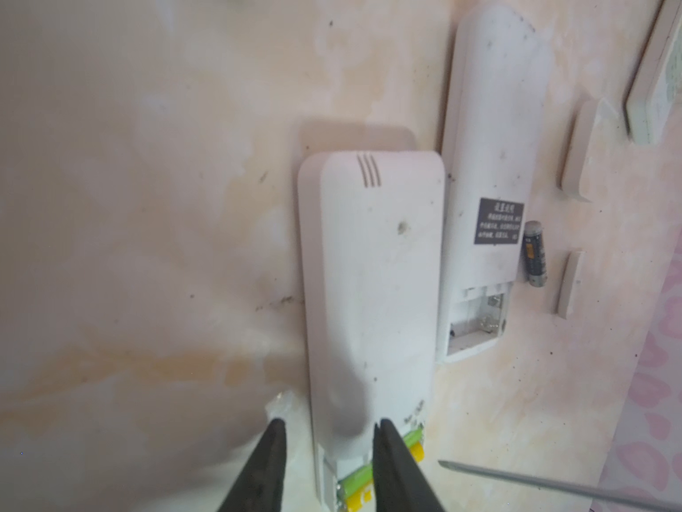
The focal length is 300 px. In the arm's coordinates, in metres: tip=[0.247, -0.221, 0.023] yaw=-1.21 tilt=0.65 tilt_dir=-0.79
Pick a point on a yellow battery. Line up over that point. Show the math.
Yellow battery: at (355, 503)
Spot straight below the gripper: (322, 434)
Error right in the picture ~ 0.011 m
Error up in the picture ~ -0.029 m
Picture right, in the arm's axes = (cos(yaw), sin(yaw)) = (cos(-1.21), sin(-1.21)) = (0.353, -0.936)
Picture up, in the arm's axes = (-sin(yaw), cos(yaw)) = (0.936, 0.353)
Move = error right * picture right + error up * picture up = 0.011 * (0.353, -0.936) + (-0.029) * (0.936, 0.353) = (-0.023, -0.021) m
Goal = tip + move = (0.247, -0.221) + (-0.023, -0.021) = (0.224, -0.242) m
Length of the move = sqrt((-0.023)**2 + (-0.021)**2) = 0.031 m
Lined up before the move (within 0.02 m)? 0.031 >= 0.02, so no
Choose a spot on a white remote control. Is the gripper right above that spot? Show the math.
White remote control: at (370, 286)
Spot straight below the gripper: (322, 434)
Error right in the picture ~ 0.014 m
Error up in the picture ~ 0.045 m
Picture right, in the arm's axes = (cos(yaw), sin(yaw)) = (cos(-1.21), sin(-1.21)) = (0.353, -0.936)
Picture up, in the arm's axes = (-sin(yaw), cos(yaw)) = (0.936, 0.353)
Move = error right * picture right + error up * picture up = 0.014 * (0.353, -0.936) + 0.045 * (0.936, 0.353) = (0.047, 0.003) m
Goal = tip + move = (0.247, -0.221) + (0.047, 0.003) = (0.294, -0.218) m
Length of the move = sqrt(0.047**2 + 0.003**2) = 0.047 m
Lined up (within 0.02 m)? 0.047 >= 0.02, so no
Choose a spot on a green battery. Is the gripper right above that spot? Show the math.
Green battery: at (357, 476)
Spot straight below the gripper: (322, 434)
Error right in the picture ~ 0.012 m
Error up in the picture ~ -0.019 m
Picture right, in the arm's axes = (cos(yaw), sin(yaw)) = (cos(-1.21), sin(-1.21)) = (0.353, -0.936)
Picture up, in the arm's axes = (-sin(yaw), cos(yaw)) = (0.936, 0.353)
Move = error right * picture right + error up * picture up = 0.012 * (0.353, -0.936) + (-0.019) * (0.936, 0.353) = (-0.014, -0.018) m
Goal = tip + move = (0.247, -0.221) + (-0.014, -0.018) = (0.233, -0.239) m
Length of the move = sqrt((-0.014)**2 + (-0.018)**2) = 0.023 m
Lined up (within 0.02 m)? 0.023 >= 0.02, so no
